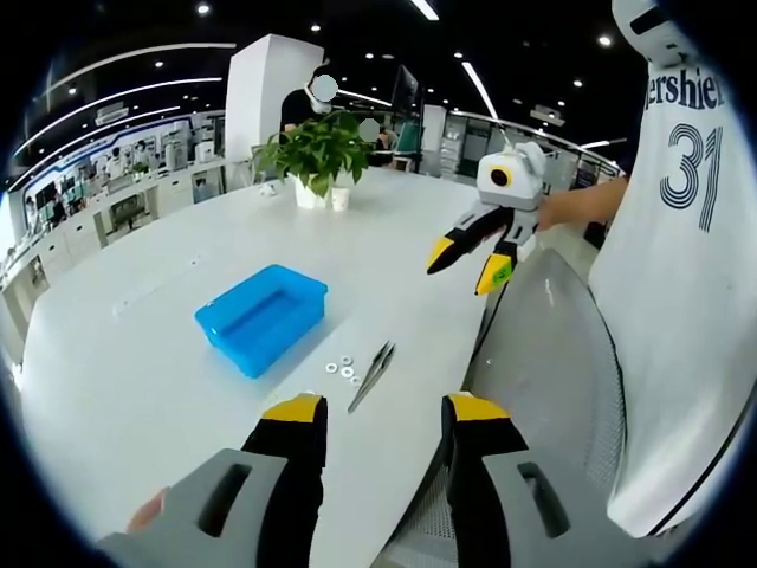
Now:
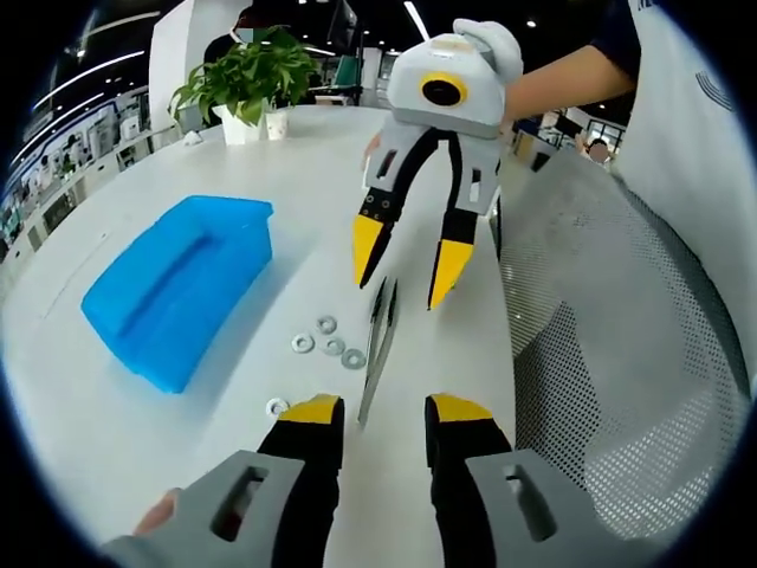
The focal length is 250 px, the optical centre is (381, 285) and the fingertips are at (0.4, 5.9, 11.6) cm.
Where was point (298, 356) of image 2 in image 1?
[328, 374]
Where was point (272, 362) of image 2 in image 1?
[312, 374]
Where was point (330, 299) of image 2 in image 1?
[353, 348]
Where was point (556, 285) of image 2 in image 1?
[513, 364]
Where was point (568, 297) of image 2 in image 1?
[518, 373]
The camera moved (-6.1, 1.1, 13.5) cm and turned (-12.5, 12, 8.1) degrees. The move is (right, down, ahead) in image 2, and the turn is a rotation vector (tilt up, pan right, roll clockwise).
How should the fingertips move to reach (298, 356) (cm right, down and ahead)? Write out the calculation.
Same point in image 1: (328, 374)
Lens distortion: too large to triangulate
Depth by eye ~ 15.5 cm
Right of the camera ~ -5.5 cm
Down from the camera ~ 4.7 cm
From the fingertips = (right, down, depth) - fingertips = (-5.5, 4.7, 15.5) - (0.4, 5.9, 11.6) = (-5.9, -1.2, 3.9) cm
If I closed now, would that point be between the fingertips? no
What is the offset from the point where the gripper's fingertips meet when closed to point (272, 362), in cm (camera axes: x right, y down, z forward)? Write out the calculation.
Same point in image 1: (312, 374)
Lens distortion: too large to triangulate
Depth by eye ~ 14.8 cm
Right of the camera ~ -7.2 cm
Down from the camera ~ 5.1 cm
From the fingertips = (right, down, depth) - fingertips = (-7.2, 5.1, 14.8) - (0.4, 5.9, 11.6) = (-7.6, -0.8, 3.2) cm
If I closed now, would that point be between the fingertips? no
